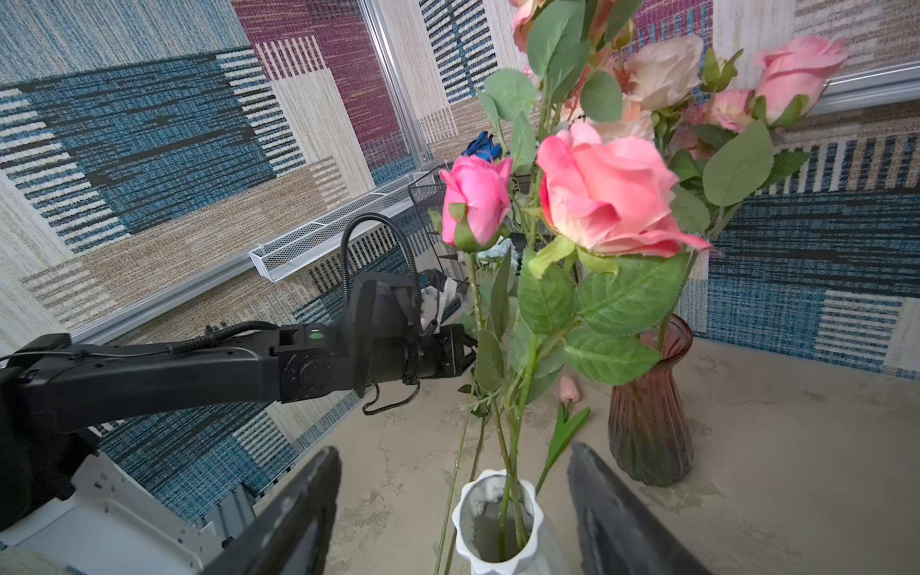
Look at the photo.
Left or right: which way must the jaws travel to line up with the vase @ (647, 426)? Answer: The vase @ (647, 426)? right.
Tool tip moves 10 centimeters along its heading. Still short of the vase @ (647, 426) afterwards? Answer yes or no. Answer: Yes
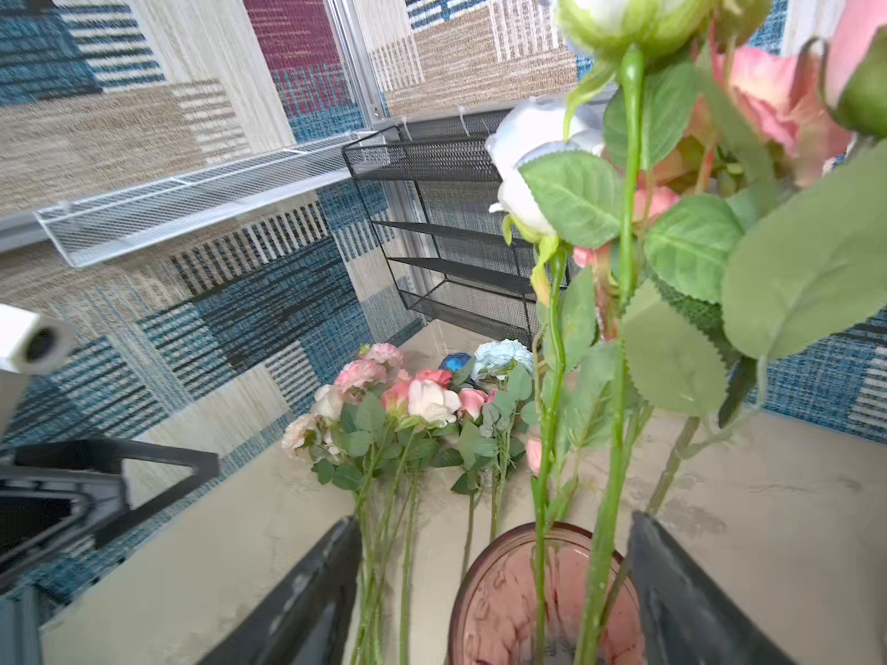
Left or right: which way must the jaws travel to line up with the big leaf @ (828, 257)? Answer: The big leaf @ (828, 257)? right.
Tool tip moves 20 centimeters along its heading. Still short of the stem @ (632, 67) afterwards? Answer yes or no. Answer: No
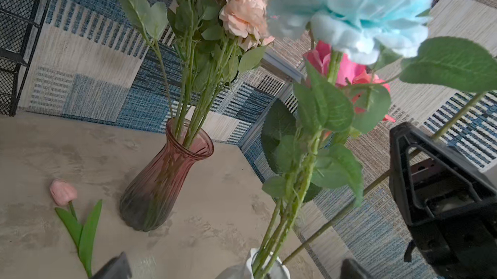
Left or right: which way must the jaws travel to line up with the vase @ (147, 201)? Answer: The vase @ (147, 201)? left.
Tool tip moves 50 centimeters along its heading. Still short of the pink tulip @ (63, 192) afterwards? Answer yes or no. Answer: No
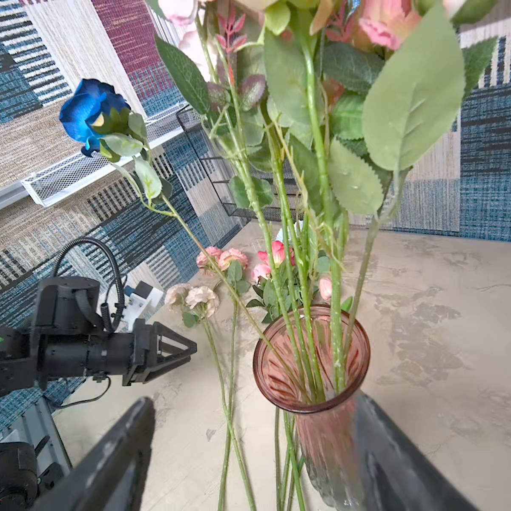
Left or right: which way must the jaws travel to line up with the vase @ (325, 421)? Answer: The vase @ (325, 421)? right.
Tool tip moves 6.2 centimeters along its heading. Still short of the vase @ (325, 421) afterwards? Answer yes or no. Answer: Yes
